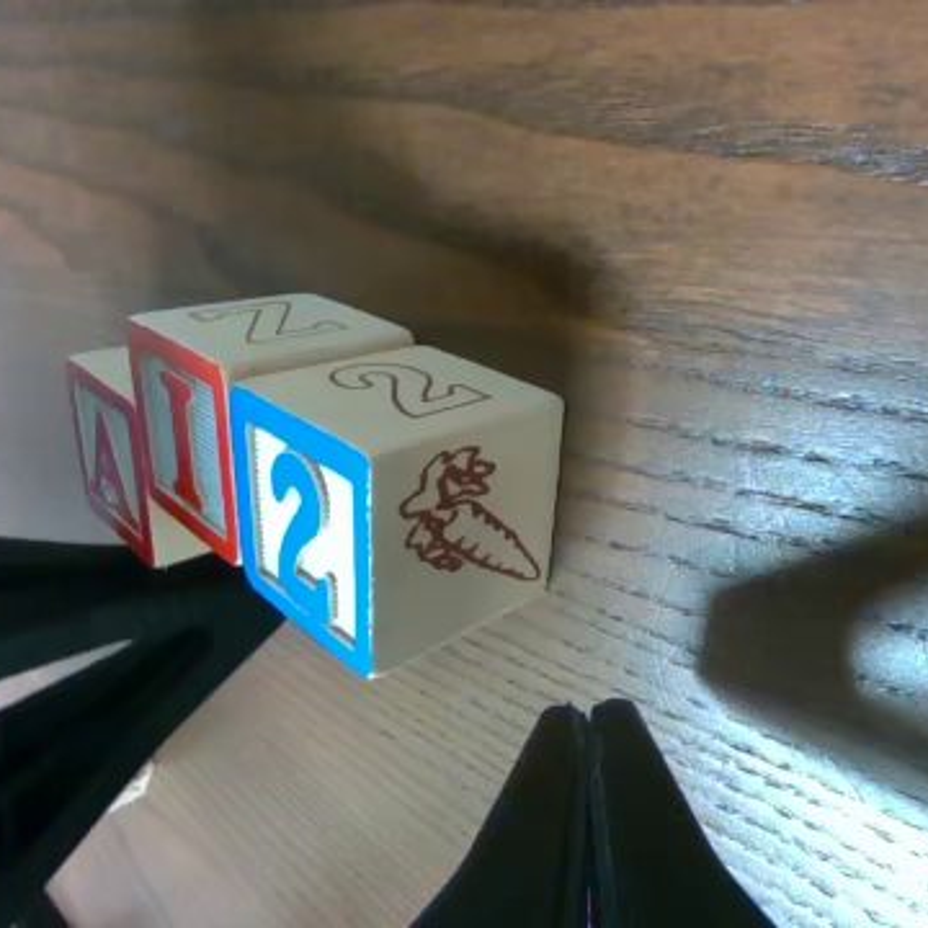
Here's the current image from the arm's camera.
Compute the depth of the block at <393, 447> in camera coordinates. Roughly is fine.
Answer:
3 in
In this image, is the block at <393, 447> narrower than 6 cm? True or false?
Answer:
true
